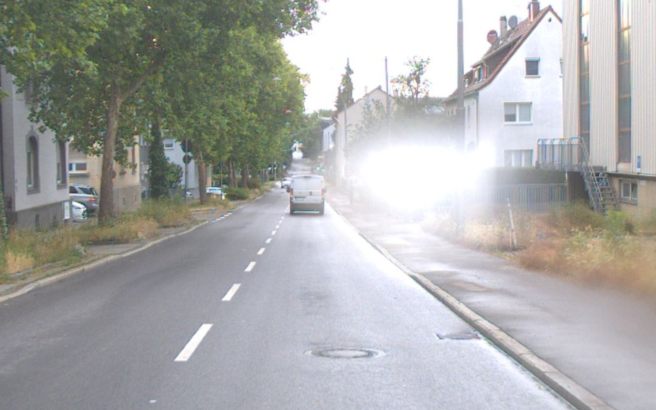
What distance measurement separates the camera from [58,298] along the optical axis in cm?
1675

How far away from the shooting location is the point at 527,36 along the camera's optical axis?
2764 inches

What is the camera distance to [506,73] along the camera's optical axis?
7033 centimetres

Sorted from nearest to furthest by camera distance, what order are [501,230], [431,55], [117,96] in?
1. [501,230]
2. [117,96]
3. [431,55]

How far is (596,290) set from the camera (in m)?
16.1

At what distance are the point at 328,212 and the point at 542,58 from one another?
17166mm

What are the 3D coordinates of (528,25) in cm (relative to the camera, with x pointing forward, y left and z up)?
(7314, -1315, 1123)

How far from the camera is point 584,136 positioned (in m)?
43.3

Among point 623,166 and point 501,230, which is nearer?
point 501,230

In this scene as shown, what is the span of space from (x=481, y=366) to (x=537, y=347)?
0.84 metres

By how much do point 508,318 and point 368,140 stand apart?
65112mm

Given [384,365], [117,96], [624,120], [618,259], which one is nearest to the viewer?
[384,365]

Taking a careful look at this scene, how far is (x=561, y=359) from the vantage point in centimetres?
1005

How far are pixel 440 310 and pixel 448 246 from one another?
566 inches

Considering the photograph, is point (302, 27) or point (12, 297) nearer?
point (12, 297)

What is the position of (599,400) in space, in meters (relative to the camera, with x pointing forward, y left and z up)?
(8.13, -1.99, -1.36)

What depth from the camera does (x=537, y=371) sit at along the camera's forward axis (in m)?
10.0

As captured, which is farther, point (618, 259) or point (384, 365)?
point (618, 259)

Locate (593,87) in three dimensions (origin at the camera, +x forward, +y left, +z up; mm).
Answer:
(45096, -10777, 4537)

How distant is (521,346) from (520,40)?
6114 cm

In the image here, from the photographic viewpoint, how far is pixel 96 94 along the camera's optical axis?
3775 cm

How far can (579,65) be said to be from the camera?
47.7 metres

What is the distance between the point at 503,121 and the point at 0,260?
2103 inches
